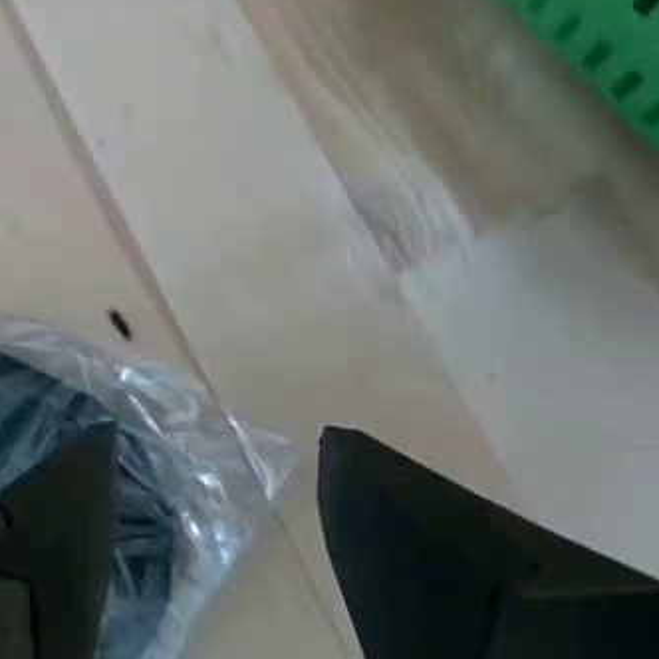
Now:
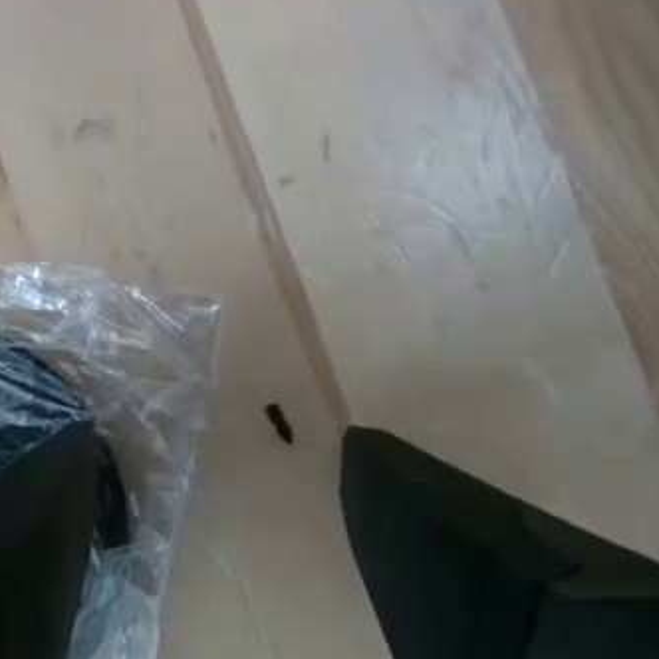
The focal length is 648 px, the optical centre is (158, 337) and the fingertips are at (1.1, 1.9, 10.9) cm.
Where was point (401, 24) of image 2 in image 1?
[168, 19]
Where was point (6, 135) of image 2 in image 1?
out of view
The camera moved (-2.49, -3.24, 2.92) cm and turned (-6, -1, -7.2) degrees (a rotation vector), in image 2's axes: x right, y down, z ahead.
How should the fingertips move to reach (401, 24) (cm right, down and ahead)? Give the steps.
Same point in image 1: (168, 19)
Lens distortion: small
Without the rotation = (168, 19) rotated by (6, 1, 7.2) degrees = (227, -65)
Disparity in x = 227 - 401 = -174 px
Pixels from centre = 227 - 158 = 69 px
Depth = (focal length * move right - pixels from centre * move ahead) / disparity = (648 * (-2.49) - 69 * 2.92) / (-174) = (-1613.52 - 201.48) / (-174) = -1815 / (-174) = 10.4 cm
Right of the camera = (x - centre x) * depth / focal length = (401 - 158) * 10.4 / 648 = 3.9 cm
Down from the camera = (y - centre y) * depth / focal length = (24 - 337) * 10.4 / 648 = -5.0 cm
From the fingertips = (right, down, depth) - fingertips = (3.9, -5.0, 10.4) - (1.1, 1.9, 10.9) = (2.8, -6.9, -0.5) cm
Would the fingertips close on that exact spot? no
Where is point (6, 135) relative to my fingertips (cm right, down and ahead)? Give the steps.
Same point in image 1: out of view, so can't triangulate
Depth ≈ 11.9 cm
Right of the camera = (x - centre x) * depth / focal length = (6 - 158) * 11.9 / 648 = -2.8 cm
Down from the camera = (y - centre y) * depth / focal length = (135 - 337) * 11.9 / 648 = -3.7 cm
From the fingertips = (right, down, depth) - fingertips = (-2.8, -3.7, 11.9) - (1.1, 1.9, 10.9) = (-3.9, -5.6, 1.0) cm
Would the fingertips close on that exact spot? no
